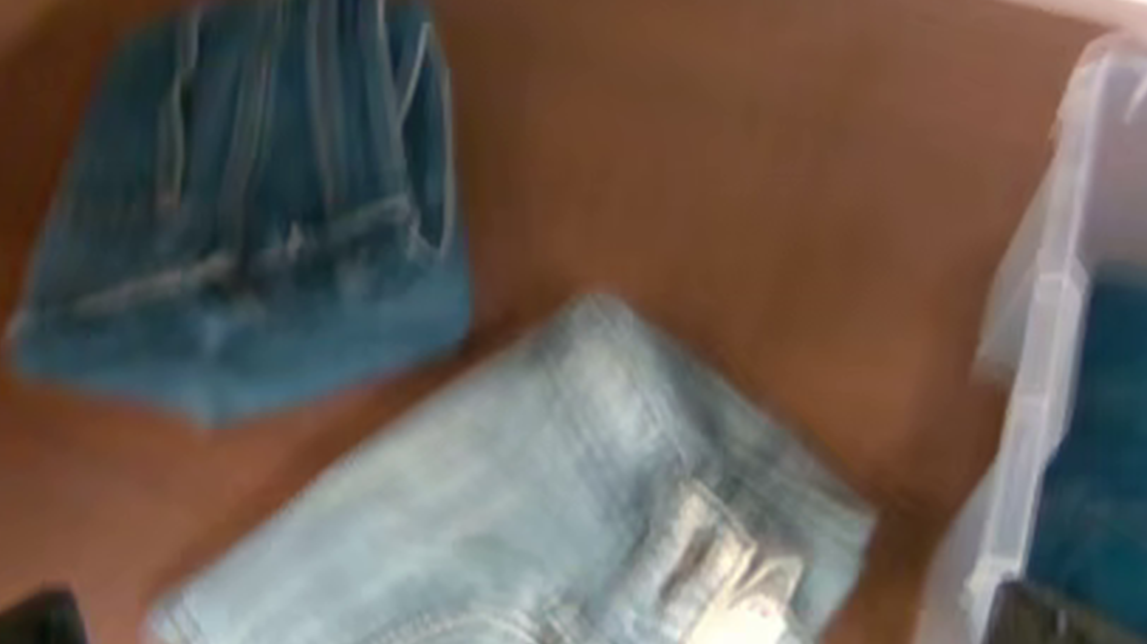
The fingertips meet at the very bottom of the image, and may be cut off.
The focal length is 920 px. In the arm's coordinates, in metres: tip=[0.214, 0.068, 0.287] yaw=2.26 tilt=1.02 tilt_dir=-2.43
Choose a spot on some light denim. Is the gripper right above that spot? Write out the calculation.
Light denim: at (507, 631)
Where the gripper would land: below the image
Gap right in the image ≈ -0.020 m
Gap up in the image ≈ 0.062 m
Image right, in the arm's axes = (cos(yaw), sin(yaw)) = (cos(2.26), sin(2.26)) = (-0.636, 0.772)
Image up, in the arm's axes = (-sin(yaw), cos(yaw)) = (-0.772, -0.636)
Move = gap right × image right + gap up × image up = -0.020 × (-0.636, 0.772) + 0.062 × (-0.772, -0.636) = (-0.035, -0.055) m
New position = tip + move = (0.214, 0.068) + (-0.035, -0.055) = (0.179, 0.013) m
Distance to move = √((-0.035)² + (-0.055)²) = 0.065 m
Lined up (within 0.02 m)? 0.065 ≥ 0.02, so no
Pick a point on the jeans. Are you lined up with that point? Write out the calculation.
Jeans: at (250, 264)
Where the gripper would land: below the image
Gap right in the image ≈ -0.141 m
Gap up in the image ≈ 0.217 m
Image right, in the arm's axes = (cos(yaw), sin(yaw)) = (cos(2.26), sin(2.26)) = (-0.636, 0.772)
Image up, in the arm's axes = (-sin(yaw), cos(yaw)) = (-0.772, -0.636)
Move = gap right × image right + gap up × image up = -0.141 × (-0.636, 0.772) + 0.217 × (-0.772, -0.636) = (-0.078, -0.247) m
New position = tip + move = (0.214, 0.068) + (-0.078, -0.247) = (0.136, -0.179) m
Distance to move = √((-0.078)² + (-0.247)²) = 0.259 m
Lined up (within 0.02 m)? 0.259 ≥ 0.02, so no
